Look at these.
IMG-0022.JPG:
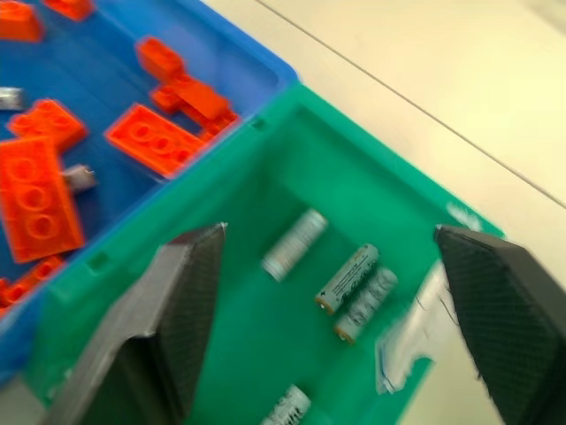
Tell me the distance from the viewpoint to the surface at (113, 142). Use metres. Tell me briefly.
About 0.205 metres.

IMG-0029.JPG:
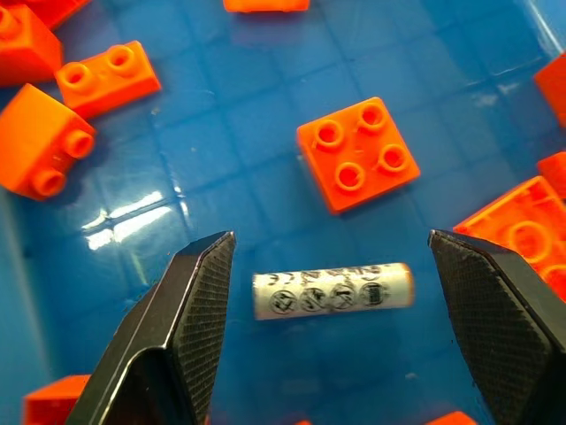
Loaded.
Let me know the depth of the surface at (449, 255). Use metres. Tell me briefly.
Around 0.089 metres.

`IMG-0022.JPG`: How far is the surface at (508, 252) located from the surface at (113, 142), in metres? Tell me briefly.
Somewhere around 0.203 metres.

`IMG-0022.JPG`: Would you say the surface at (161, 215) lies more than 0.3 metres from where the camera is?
No.

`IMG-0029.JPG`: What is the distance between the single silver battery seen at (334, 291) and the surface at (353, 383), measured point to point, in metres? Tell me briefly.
0.032 metres

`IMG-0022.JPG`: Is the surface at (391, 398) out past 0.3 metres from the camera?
No.

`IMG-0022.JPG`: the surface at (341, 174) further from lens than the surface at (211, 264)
Yes.

